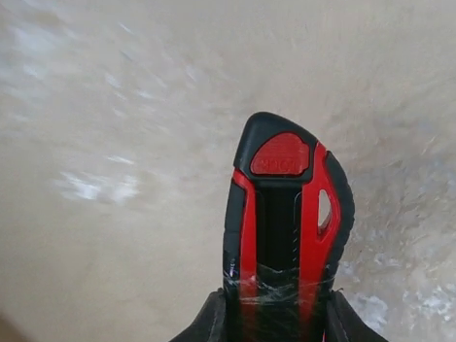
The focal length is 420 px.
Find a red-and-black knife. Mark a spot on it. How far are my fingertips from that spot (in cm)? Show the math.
Where the fingertips would meet: pixel (280, 295), depth ≈ 14.8 cm
Red-and-black knife: pixel (282, 246), depth ≈ 12.5 cm
Ahead = object depth − fingertip depth = 12.5 − 14.8 = -2.3 cm
Right of the fingertips ≈ 0.1 cm
Down from the fingertips ≈ -1.9 cm
Distance = √(ahead² + right² + down²) = √((-2.3)² + 0.1² + (-1.9)²) = 3.0 cm
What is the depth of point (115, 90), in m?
0.209
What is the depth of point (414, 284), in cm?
21.0
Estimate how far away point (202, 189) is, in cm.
21.3
